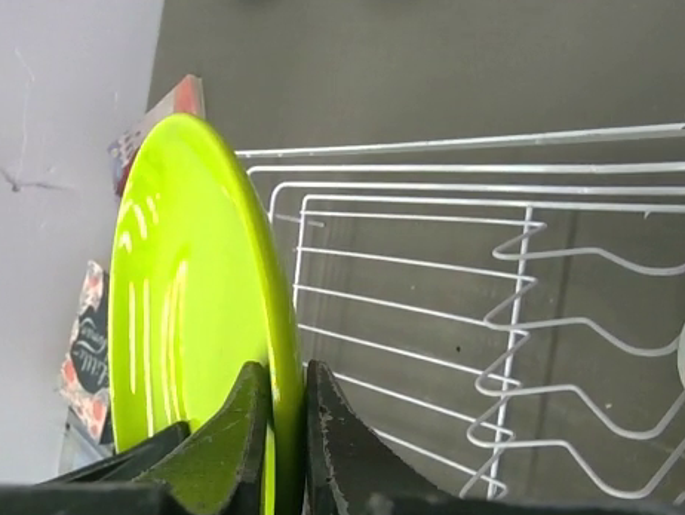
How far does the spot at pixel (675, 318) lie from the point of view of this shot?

30.5 centimetres

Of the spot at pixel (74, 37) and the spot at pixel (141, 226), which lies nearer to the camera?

the spot at pixel (141, 226)

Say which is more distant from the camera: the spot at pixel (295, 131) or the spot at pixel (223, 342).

the spot at pixel (295, 131)

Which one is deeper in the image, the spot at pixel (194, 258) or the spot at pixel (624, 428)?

the spot at pixel (624, 428)

